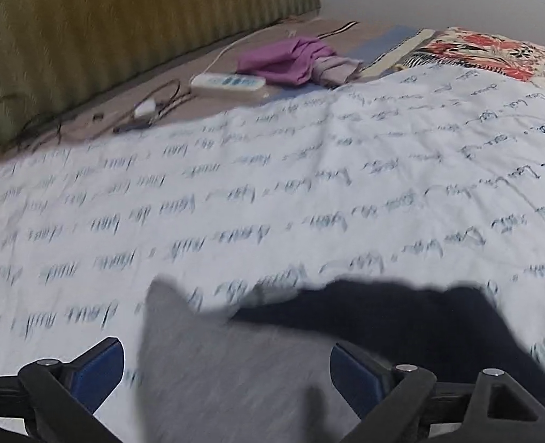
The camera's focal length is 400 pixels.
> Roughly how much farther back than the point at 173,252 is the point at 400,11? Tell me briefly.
133.0 cm more distance.
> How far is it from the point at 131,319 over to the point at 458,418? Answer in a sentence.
My estimate is 25.5 cm.
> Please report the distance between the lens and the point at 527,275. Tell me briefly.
Approximately 27.3 cm.
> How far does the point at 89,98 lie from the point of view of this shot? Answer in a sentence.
I'd estimate 97.5 cm.
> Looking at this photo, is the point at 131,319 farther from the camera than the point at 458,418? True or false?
true
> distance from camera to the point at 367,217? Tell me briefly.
Close to 36.1 cm.
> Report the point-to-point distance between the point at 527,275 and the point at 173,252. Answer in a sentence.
They're about 30.6 cm apart.
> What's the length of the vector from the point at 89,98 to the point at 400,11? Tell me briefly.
About 149.3 cm apart.
